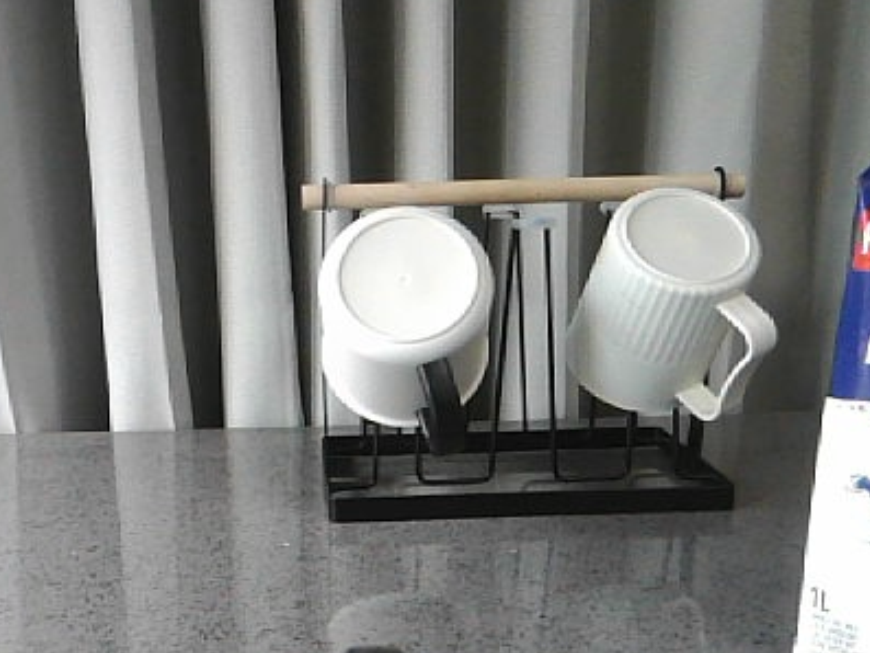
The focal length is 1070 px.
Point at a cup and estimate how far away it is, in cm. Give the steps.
Location: (662, 299)
Opposite edges: (642, 413), (721, 202)
Size in pixels = √((721 - 642)² + (413 - 202)²) = 225 px
Real size ≈ 11.9 cm
Depth = focal length · real size / size in pixels = 1070 · 11.9 / 225 = 56.6 cm
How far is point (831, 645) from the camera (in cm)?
41.7
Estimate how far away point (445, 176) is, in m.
0.74
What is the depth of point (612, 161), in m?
0.78
